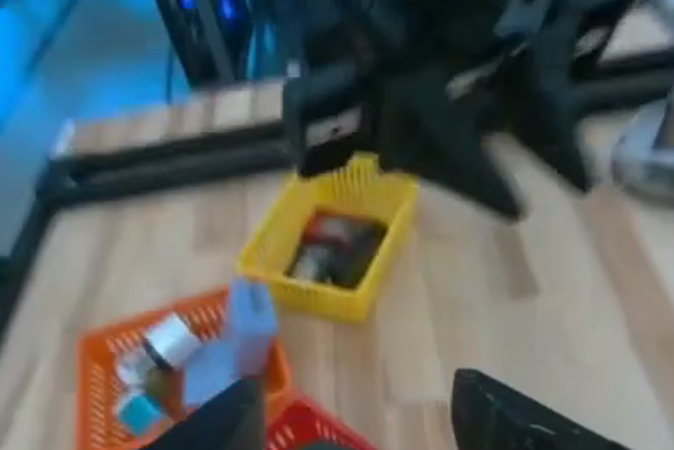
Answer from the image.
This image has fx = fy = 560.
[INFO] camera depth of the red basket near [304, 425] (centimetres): 36.1
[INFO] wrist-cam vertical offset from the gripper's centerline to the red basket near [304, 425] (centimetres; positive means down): 14.7
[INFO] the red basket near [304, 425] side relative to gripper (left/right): left
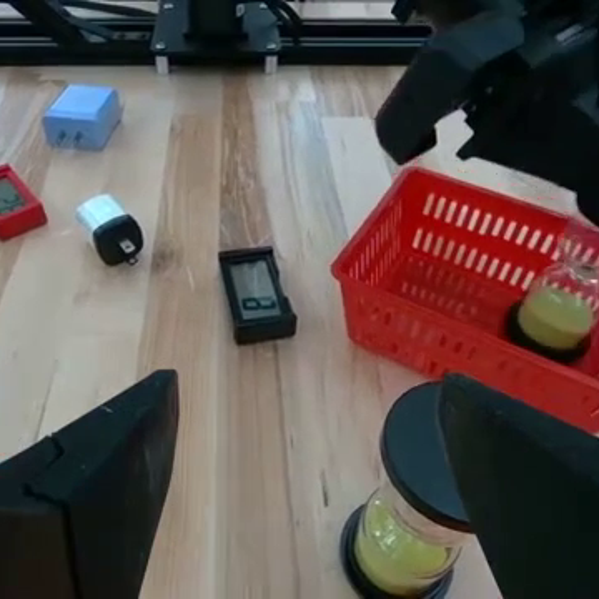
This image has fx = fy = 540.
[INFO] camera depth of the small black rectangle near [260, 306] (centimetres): 30.9
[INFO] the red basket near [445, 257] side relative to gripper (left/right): right
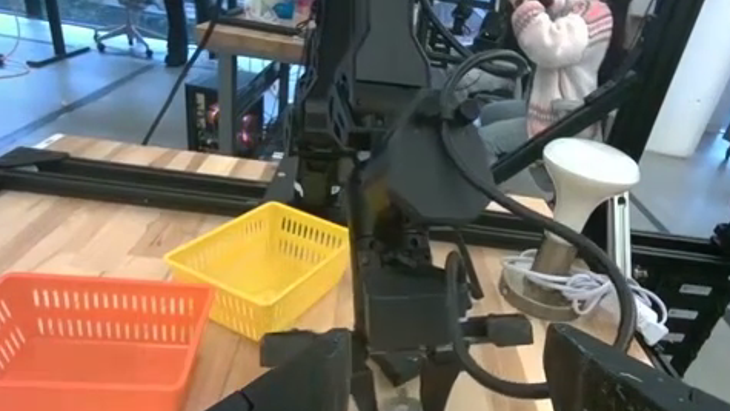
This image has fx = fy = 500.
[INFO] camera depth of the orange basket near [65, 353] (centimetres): 38.3
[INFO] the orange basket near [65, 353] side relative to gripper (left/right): left
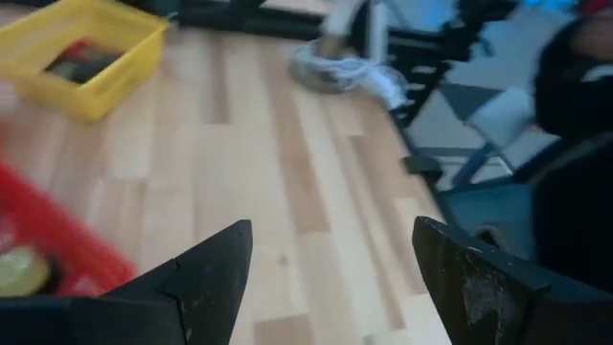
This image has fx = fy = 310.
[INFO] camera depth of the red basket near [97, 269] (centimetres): 22.3
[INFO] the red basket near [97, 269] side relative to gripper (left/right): left
